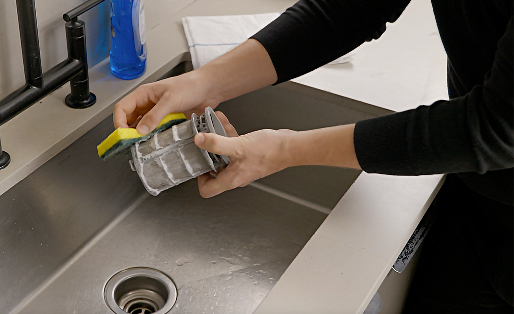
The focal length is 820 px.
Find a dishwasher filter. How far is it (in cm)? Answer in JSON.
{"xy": [177, 153], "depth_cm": 116.8}
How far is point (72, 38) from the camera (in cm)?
130.3
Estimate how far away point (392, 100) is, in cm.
145.6
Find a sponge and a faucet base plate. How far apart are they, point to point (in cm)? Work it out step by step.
Sponge: at (134, 136), depth ≈ 118.8 cm
Faucet base plate: at (80, 103), depth ≈ 136.0 cm
Offset across the image ≈ 12.8 cm
Depth offset = 136.0 - 118.8 = 17.2 cm
Total distance = sqrt(offset across the image^2 + depth offset^2) = sqrt(12.8^2 + 17.2^2) = 21.4 cm
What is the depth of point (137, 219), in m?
1.523
